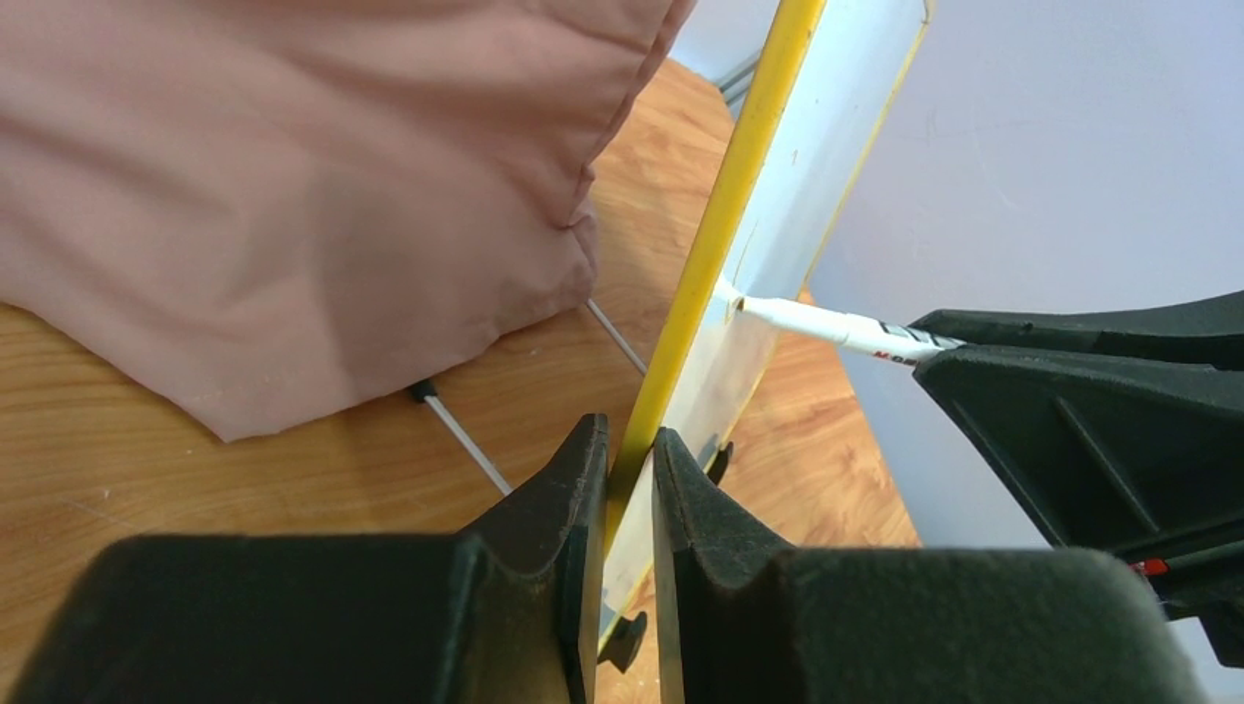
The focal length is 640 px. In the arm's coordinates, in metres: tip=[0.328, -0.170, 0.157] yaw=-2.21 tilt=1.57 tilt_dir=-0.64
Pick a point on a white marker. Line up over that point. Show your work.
White marker: pixel (895, 343)
Going straight down, the gripper lands at: (630, 437)
Error right in the image ≈ 0.048 m
Error up in the image ≈ 0.031 m
Image right, in the arm's axes = (cos(yaw), sin(yaw)) = (cos(-2.21), sin(-2.21)) = (-0.597, -0.803)
Image up, in the arm's axes = (-sin(yaw), cos(yaw)) = (0.803, -0.597)
Move = error right · image right + error up · image up = 0.048 · (-0.597, -0.803) + 0.031 · (0.803, -0.597) = (-0.004, -0.057) m
Goal = tip + move = (0.328, -0.170) + (-0.004, -0.057) = (0.324, -0.227) m
Length of the move = √((-0.004)² + (-0.057)²) = 0.057 m
Lined up to begin with (within 0.02 m)? 0.057 ≥ 0.02, so no
